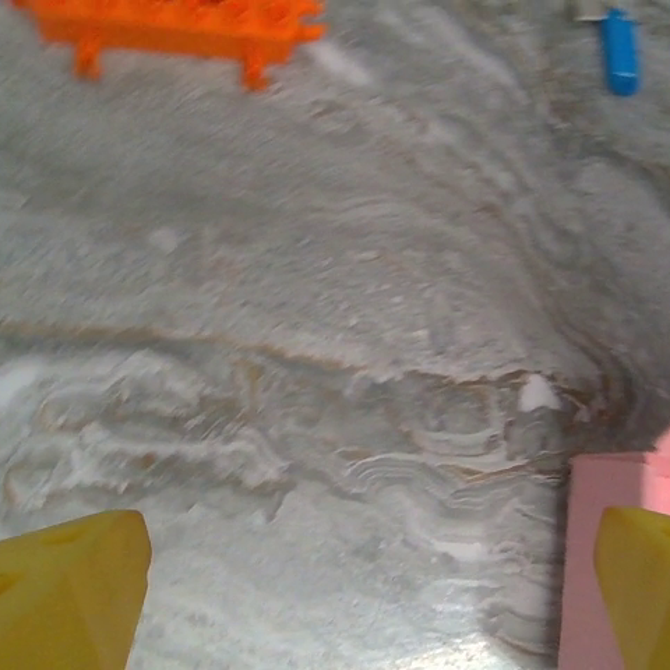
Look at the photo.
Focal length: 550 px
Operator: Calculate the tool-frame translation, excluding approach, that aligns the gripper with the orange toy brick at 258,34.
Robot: 4.5 centimetres left / 8.7 centimetres up
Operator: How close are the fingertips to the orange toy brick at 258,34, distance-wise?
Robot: 20.5 centimetres
